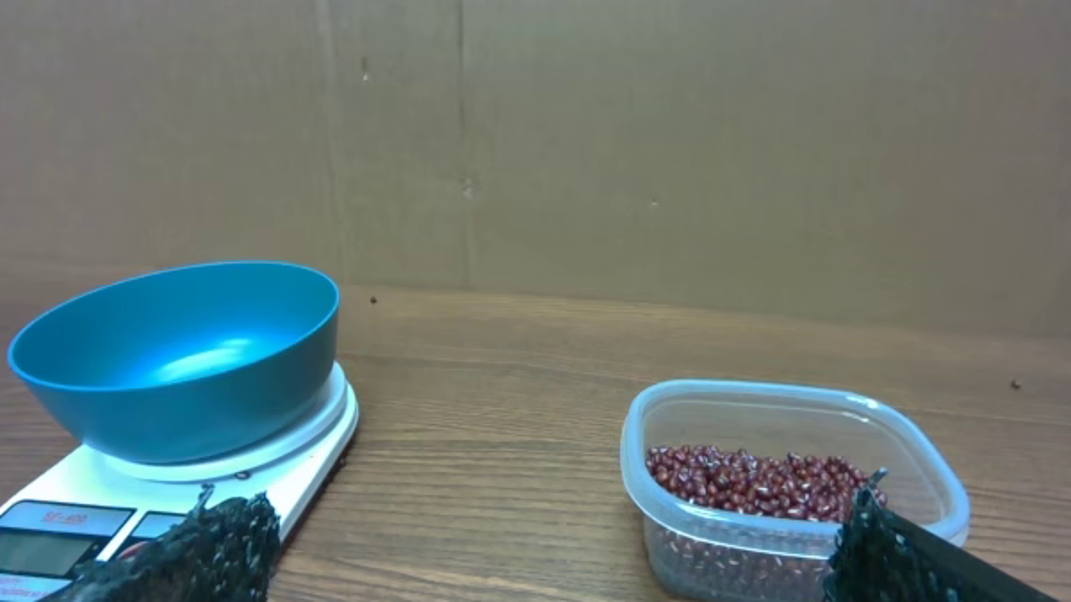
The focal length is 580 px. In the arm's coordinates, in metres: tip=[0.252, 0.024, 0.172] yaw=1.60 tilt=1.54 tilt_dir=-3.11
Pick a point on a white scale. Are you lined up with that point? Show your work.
White scale: pixel (100, 504)
Spot straight below the gripper: below the image
Offset right in the image ≈ -0.244 m
Offset up in the image ≈ 0.162 m
Image right, in the arm's axes = (cos(yaw), sin(yaw)) = (cos(1.60), sin(1.60)) = (-0.029, 1.000)
Image up, in the arm's axes = (-sin(yaw), cos(yaw)) = (-1.000, -0.029)
Move = offset right × image right + offset up × image up = -0.244 × (-0.029, 1.000) + 0.162 × (-1.000, -0.029) = (-0.155, -0.249) m
New position = tip + move = (0.252, 0.024) + (-0.155, -0.249) = (0.097, -0.225) m
Length of the move = √((-0.155)² + (-0.249)²) = 0.293 m
Lined up (within 0.02 m)? 0.293 ≥ 0.02, so no
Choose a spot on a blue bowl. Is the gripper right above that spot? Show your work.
Blue bowl: pixel (177, 364)
Spot straight below the gripper: below the image
Offset right in the image ≈ -0.261 m
Offset up in the image ≈ 0.268 m
Image right, in the arm's axes = (cos(yaw), sin(yaw)) = (cos(1.60), sin(1.60)) = (-0.029, 1.000)
Image up, in the arm's axes = (-sin(yaw), cos(yaw)) = (-1.000, -0.029)
Move = offset right × image right + offset up × image up = -0.261 × (-0.029, 1.000) + 0.268 × (-1.000, -0.029) = (-0.260, -0.269) m
New position = tip + move = (0.252, 0.024) + (-0.260, -0.269) = (-0.008, -0.245) m
Length of the move = √((-0.260)² + (-0.269)²) = 0.374 m
Lined up (within 0.02 m)? 0.374 ≥ 0.02, so no
